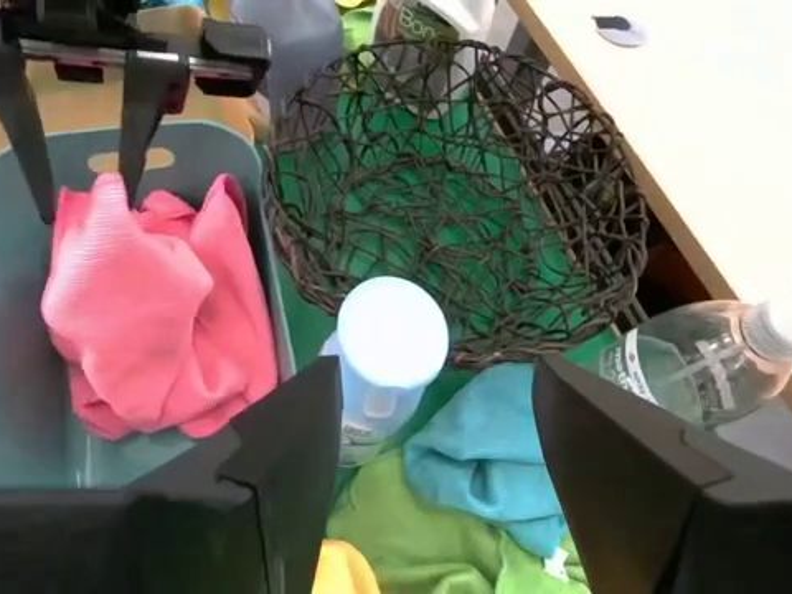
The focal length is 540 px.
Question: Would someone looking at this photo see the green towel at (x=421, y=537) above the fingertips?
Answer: No.

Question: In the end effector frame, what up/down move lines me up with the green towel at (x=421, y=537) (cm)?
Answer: Move 25.3 centimeters down.

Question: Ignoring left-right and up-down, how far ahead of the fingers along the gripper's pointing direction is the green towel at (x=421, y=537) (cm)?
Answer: Around 21.9 centimeters forward.

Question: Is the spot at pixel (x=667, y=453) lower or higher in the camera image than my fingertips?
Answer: In the camera image, the spot at pixel (x=667, y=453) appears lower than the fingertips.

